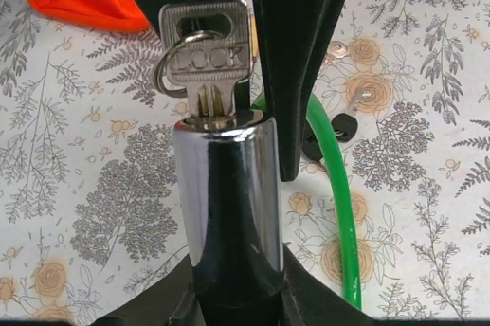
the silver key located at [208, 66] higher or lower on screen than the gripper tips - higher
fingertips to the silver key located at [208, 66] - 7.8 centimetres
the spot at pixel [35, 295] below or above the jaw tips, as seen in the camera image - below
